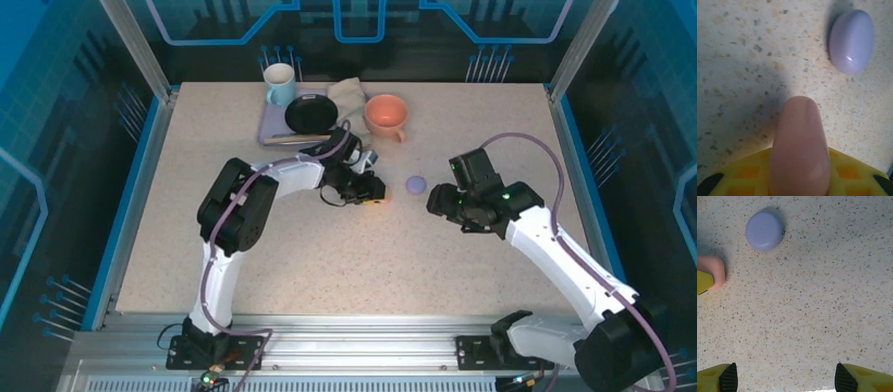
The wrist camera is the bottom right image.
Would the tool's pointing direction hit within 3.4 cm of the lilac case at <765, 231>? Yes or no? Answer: no
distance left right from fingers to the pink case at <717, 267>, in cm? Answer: left: 8.9
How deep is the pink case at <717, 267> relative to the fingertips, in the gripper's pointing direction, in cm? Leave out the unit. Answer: 17.5
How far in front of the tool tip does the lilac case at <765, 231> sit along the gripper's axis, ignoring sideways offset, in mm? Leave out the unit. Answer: 176
